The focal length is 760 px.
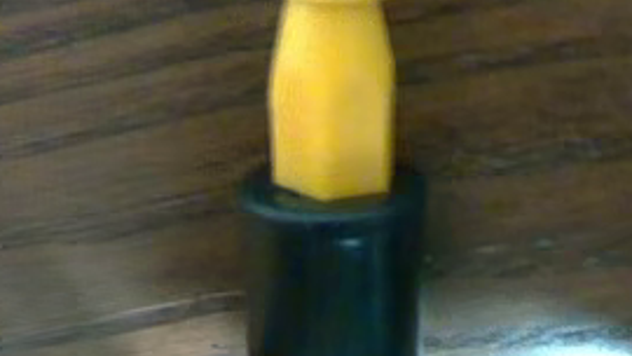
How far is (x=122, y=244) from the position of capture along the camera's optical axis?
0.09 meters

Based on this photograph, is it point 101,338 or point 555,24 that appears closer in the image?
point 555,24

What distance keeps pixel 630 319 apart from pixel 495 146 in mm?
27

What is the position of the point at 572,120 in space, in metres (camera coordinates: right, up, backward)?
(0.027, 0.006, -0.078)

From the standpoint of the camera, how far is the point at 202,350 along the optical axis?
9.7cm

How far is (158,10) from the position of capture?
8.2 centimetres

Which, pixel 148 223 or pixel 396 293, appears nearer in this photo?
pixel 396 293

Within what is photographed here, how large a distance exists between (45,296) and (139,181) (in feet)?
0.07

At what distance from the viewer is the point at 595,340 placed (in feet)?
0.28

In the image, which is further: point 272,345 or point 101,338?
point 101,338

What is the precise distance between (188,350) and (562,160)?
51 mm

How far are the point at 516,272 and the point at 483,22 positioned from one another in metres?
0.03

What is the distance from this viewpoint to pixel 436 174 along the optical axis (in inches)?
3.25

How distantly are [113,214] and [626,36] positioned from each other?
60 mm

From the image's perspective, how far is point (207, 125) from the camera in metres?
0.09

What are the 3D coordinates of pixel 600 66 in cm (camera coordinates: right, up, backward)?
(2.9, 1.2, -7.5)

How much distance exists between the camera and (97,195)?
0.09 metres

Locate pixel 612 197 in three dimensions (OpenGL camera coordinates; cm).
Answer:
(3.3, -0.2, -8.0)

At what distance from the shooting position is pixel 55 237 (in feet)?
0.31

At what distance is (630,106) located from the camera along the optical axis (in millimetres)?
76
